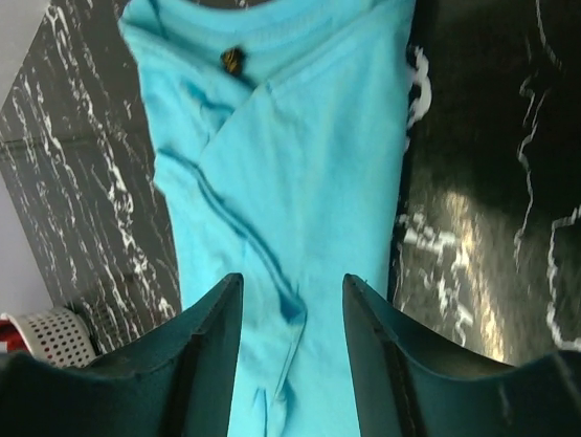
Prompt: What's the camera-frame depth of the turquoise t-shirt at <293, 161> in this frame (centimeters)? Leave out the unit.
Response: 22

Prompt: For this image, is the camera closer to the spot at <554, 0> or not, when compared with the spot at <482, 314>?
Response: yes

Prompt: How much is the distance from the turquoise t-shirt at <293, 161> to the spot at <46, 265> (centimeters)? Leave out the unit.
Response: 71

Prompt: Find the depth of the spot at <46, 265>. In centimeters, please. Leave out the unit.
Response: 75

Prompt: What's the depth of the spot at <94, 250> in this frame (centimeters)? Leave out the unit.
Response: 53

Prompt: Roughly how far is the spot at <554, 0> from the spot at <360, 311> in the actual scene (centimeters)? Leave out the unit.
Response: 12

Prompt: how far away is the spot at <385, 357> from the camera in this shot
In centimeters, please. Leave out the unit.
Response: 8

